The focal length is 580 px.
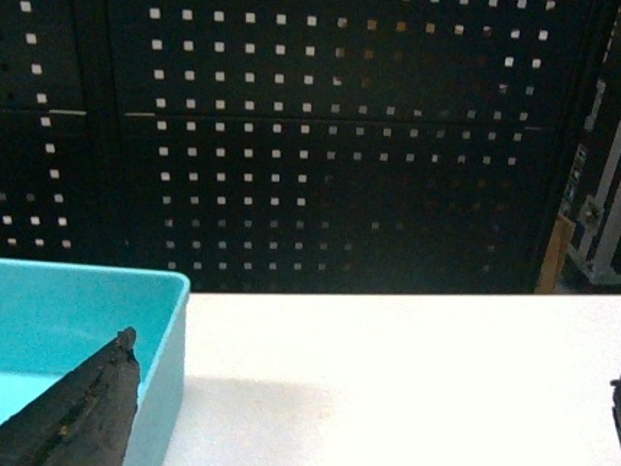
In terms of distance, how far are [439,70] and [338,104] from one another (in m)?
0.139

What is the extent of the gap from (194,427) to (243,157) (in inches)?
17.54

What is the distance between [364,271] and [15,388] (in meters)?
0.557

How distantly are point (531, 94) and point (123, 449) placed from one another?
2.585 ft

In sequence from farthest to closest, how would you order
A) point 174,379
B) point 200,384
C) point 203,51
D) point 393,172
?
point 393,172 → point 203,51 → point 200,384 → point 174,379

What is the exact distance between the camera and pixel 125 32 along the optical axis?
27.36 inches

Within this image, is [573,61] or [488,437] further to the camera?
[573,61]

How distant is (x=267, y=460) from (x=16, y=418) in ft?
1.119

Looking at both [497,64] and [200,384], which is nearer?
[200,384]

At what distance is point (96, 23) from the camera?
68.8cm

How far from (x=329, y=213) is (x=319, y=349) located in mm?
374

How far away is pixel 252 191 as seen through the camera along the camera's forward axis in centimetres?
81.6

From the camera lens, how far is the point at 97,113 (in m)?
0.744

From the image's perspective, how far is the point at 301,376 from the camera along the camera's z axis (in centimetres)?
46.3

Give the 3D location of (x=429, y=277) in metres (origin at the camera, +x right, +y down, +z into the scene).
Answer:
(0.187, 0.070, 0.911)

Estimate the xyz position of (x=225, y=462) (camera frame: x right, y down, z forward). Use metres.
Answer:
(-0.057, 0.154, 0.392)

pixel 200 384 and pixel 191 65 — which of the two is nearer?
pixel 200 384

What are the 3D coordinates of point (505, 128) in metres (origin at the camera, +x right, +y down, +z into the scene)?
(0.272, -0.147, 0.799)

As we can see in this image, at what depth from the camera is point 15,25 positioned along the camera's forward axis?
26.95 inches

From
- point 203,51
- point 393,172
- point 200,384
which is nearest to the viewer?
point 200,384

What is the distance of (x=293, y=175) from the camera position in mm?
809

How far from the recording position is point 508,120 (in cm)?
79.3

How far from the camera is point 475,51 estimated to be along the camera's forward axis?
739 millimetres
